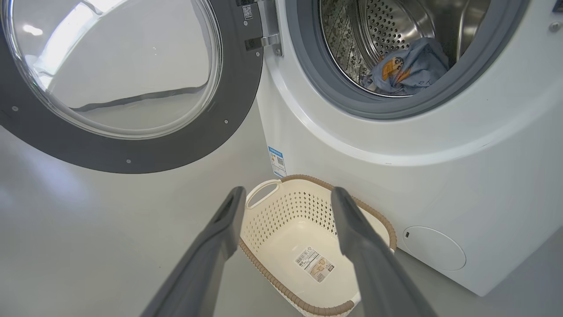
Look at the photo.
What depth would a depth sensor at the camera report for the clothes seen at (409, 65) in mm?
about 419 millimetres
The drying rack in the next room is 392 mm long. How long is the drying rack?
392 mm
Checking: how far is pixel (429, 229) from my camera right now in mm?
about 363 millimetres
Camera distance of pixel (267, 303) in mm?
about 417 millimetres
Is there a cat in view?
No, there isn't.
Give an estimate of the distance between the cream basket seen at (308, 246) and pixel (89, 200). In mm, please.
about 801 millimetres
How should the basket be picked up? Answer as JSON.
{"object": "basket", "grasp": "rim or handle", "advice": "grip firmly and lift slowly, keeping it level"}
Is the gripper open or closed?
It's open.
